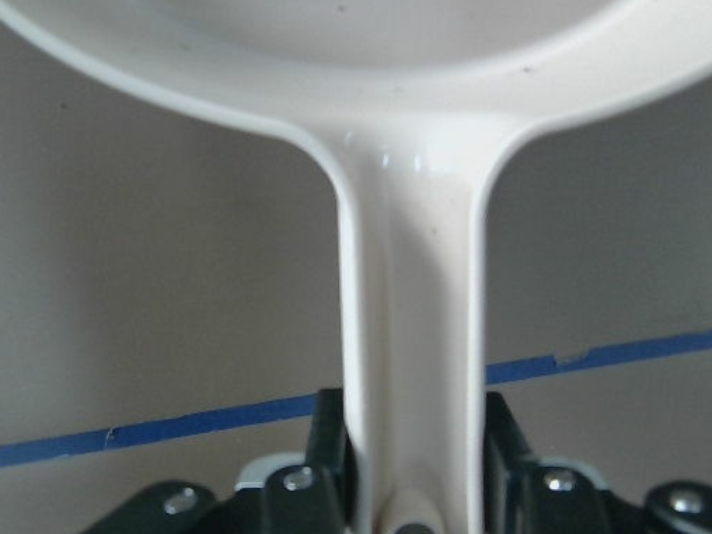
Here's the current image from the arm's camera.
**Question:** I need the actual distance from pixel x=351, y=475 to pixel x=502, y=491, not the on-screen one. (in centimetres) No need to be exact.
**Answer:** 3

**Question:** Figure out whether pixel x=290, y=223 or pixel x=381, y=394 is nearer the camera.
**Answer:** pixel x=381, y=394

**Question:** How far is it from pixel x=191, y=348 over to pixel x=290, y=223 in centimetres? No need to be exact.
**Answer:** 6

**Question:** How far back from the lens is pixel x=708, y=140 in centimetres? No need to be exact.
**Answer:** 28

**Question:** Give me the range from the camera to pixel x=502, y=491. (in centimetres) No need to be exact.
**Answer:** 12

